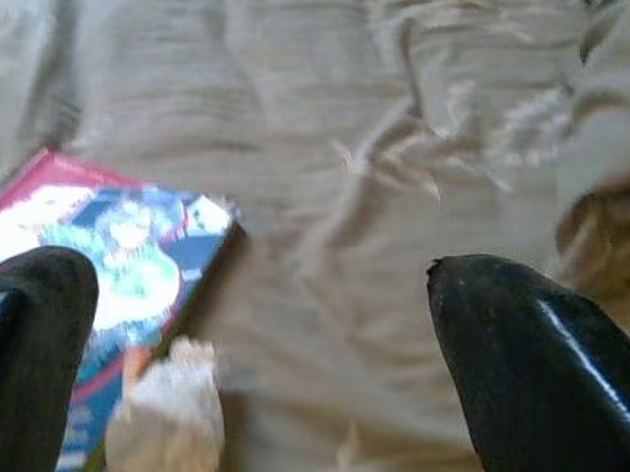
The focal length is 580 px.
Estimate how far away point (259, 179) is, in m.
0.365
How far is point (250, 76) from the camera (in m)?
0.437
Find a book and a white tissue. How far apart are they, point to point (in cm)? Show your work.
Book: at (154, 241), depth ≈ 30.9 cm
White tissue: at (164, 442), depth ≈ 21.4 cm
Gap in the image plane ≈ 8.1 cm
Depth gap = 30.9 - 21.4 = 9.5 cm
Distance = √(gap in the image plane² + depth gap²) = √(8.1² + 9.5²) = 12.5 cm
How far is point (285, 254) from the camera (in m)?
0.326
